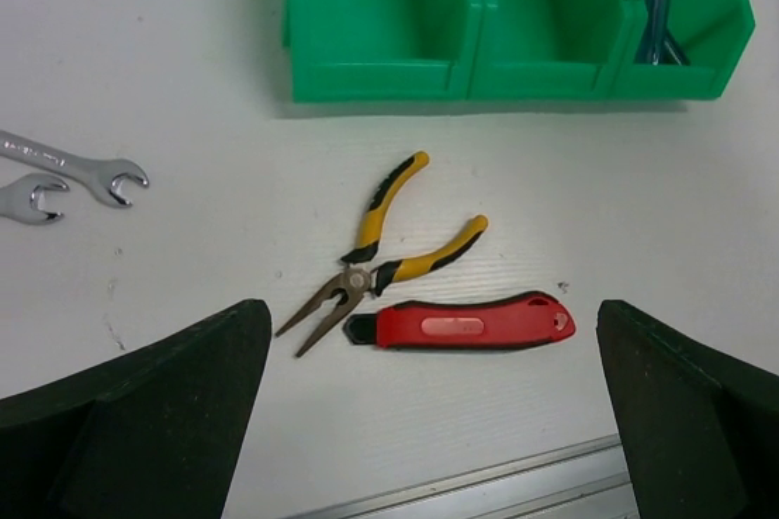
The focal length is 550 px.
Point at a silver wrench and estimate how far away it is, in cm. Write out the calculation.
Position in the image: (20, 197)
Edge pixels: (34, 173), (34, 224)
Size in the image = 224 - 173 = 51 px
Actual size ~ 2.9 cm
Distance from the camera = focal length * actual size / size in the image = 550 * 2.9 / 51 = 31.3 cm
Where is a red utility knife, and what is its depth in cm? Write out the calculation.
Position in the image: (523, 321)
Edge pixels: (348, 335), (571, 316)
Size in the image = sqrt((571 - 348)**2 + (335 - 316)**2) = 224 px
Actual size ~ 15.5 cm
Distance from the camera = focal length * actual size / size in the image = 550 * 15.5 / 224 = 38.1 cm
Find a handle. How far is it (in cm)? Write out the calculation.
Position in the image: (373, 221)
Edge pixels: (352, 263), (416, 152)
Size in the image = sqrt((416 - 352)**2 + (263 - 152)**2) = 128 px
Actual size ~ 8.9 cm
Distance from the camera = focal length * actual size / size in the image = 550 * 8.9 / 128 = 38.2 cm
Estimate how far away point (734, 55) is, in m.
0.45
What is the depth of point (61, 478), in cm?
7.1
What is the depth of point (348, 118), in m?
0.38
